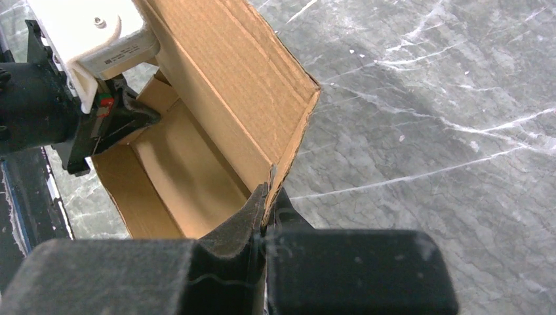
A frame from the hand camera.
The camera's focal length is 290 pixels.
How much more must the gripper move forward for its fingers to be level with the box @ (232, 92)?
[A] 3.0 cm
[B] 2.0 cm
-> [A] 3.0 cm
does the gripper's pointing line pass within 1.9 cm of the box
[A] No
[B] Yes
-> [A] No
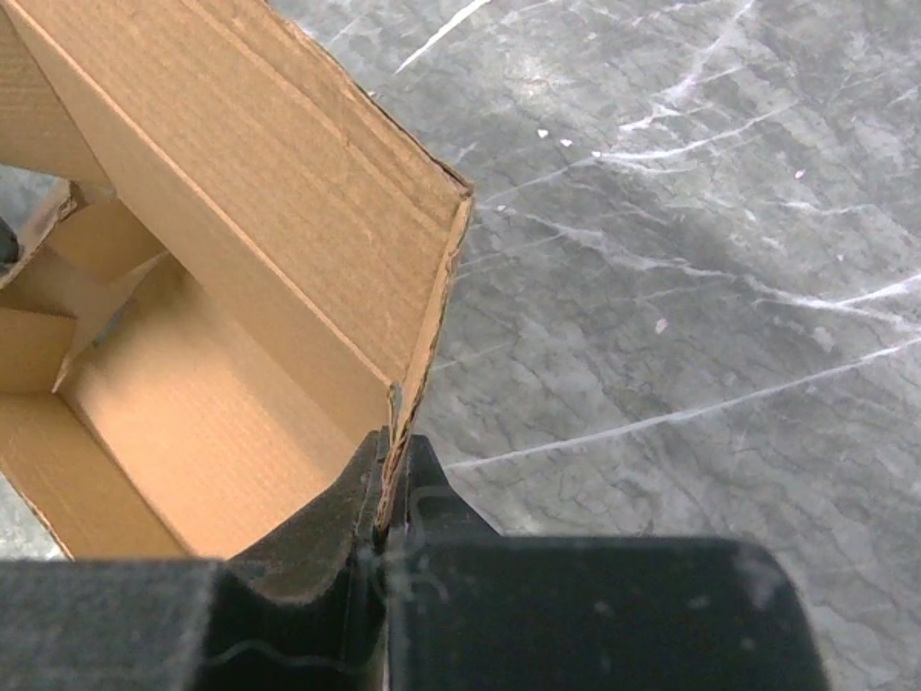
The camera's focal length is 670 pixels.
How much more must the gripper move forward for its fingers to be level with the box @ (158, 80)?
[A] 3.3 cm
[B] 1.6 cm
[C] 7.1 cm
-> [C] 7.1 cm
does the gripper's pointing line pass within 4 cm of the box
[A] Yes
[B] No
-> [B] No
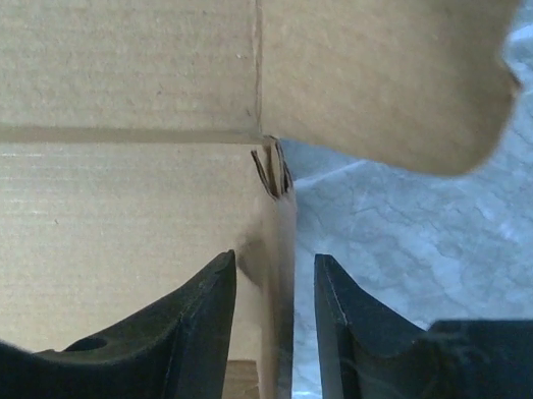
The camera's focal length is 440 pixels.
How much more must the gripper move forward for its fingers to be level with the box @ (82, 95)?
-> 3.3 cm.
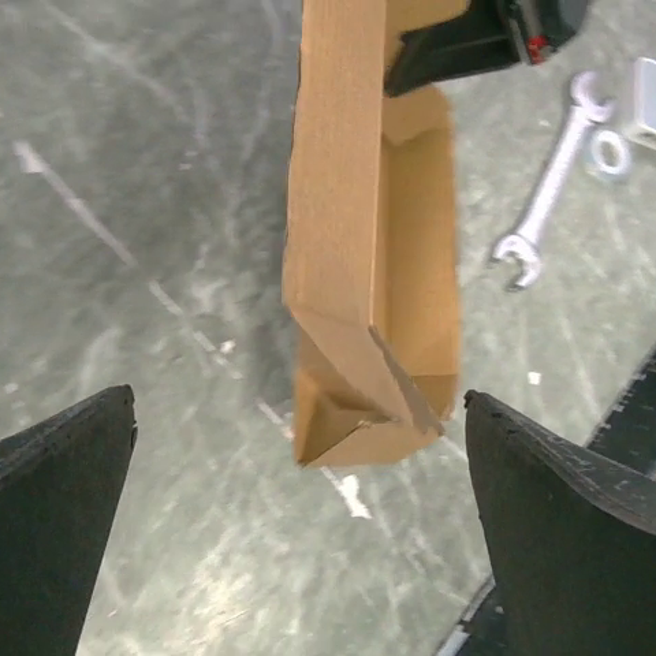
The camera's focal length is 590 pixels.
How much more must the gripper move forward for its fingers to be level with the box @ (369, 253)?
[A] 10.1 cm
[B] 6.2 cm
-> [B] 6.2 cm
